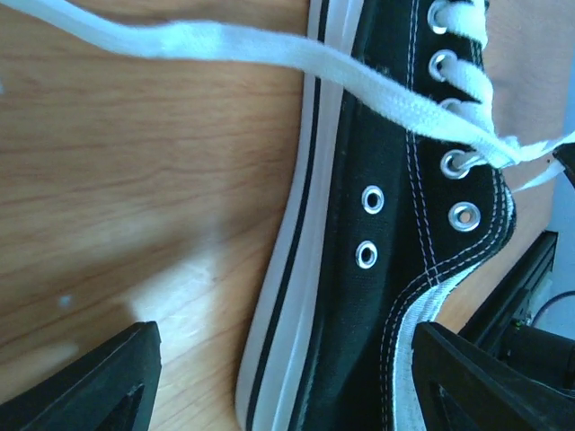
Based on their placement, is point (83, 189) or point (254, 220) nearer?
point (83, 189)

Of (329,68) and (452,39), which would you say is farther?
(452,39)

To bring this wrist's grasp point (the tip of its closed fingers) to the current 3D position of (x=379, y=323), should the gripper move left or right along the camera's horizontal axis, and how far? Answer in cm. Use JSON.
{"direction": "right", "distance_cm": 3.3}

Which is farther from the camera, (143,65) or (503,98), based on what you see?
(503,98)

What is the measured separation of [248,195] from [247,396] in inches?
2.68

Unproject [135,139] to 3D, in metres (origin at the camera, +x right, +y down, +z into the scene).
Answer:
(-0.038, -0.020, 0.090)

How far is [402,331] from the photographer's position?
12.3cm

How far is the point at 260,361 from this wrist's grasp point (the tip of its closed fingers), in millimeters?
28

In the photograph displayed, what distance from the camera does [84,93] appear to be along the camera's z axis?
0.08 m

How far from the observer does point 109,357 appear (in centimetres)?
6.9

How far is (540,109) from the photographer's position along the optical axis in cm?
39.5

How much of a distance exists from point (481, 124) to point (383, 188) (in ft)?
0.13

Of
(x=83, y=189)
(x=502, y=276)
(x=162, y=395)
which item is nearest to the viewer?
(x=83, y=189)

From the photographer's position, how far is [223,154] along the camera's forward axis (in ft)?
0.36

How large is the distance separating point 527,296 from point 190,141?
0.52m

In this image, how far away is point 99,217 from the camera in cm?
8.7

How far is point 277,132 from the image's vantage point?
124mm

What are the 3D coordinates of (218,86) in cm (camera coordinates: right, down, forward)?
(-2.0, -3.9, 10.5)

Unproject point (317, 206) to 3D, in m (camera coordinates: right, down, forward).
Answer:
(0.011, -0.004, 0.118)

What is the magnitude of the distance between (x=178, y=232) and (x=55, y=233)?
31 mm

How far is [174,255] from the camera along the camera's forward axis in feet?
0.34

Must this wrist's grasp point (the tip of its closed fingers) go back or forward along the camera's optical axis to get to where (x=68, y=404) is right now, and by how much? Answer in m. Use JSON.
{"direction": "back", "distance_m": 0.039}

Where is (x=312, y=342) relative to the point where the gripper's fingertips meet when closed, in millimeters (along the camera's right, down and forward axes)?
(8, 6, 19)

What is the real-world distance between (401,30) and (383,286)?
0.08 meters

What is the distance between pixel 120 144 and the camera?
0.288ft

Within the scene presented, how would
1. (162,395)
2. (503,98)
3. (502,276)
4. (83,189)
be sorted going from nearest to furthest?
(83,189)
(162,395)
(503,98)
(502,276)

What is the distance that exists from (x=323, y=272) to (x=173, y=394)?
61 millimetres
